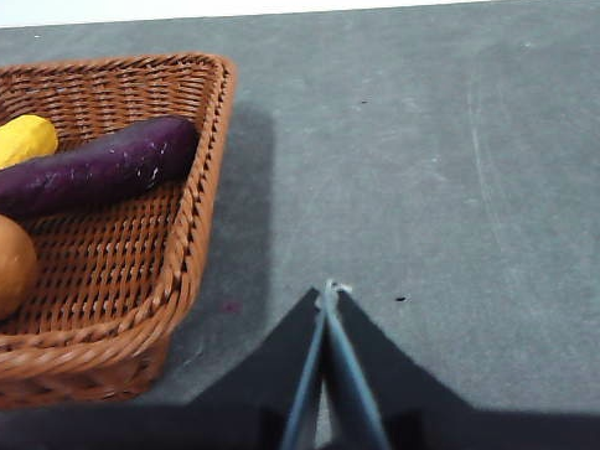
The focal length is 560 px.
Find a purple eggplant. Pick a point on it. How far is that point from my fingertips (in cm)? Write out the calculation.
Where the fingertips would meet: at (331, 299), depth ≈ 13.4 cm
Purple eggplant: at (119, 165), depth ≈ 32.6 cm
Ahead = object depth - fingertip depth = 32.6 - 13.4 = 19.2 cm
Right of the fingertips ≈ -12.4 cm
Down from the fingertips ≈ -4.1 cm
Total distance = √(ahead² + right² + down²) = √(19.2² + (-12.4)² + (-4.1)²) = 23.2 cm
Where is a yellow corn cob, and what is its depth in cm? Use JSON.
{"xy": [29, 136], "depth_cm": 35.9}
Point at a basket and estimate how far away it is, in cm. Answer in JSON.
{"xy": [119, 264], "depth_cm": 31.0}
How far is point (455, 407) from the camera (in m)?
0.077
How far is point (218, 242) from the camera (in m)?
0.329
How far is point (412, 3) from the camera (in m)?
0.709
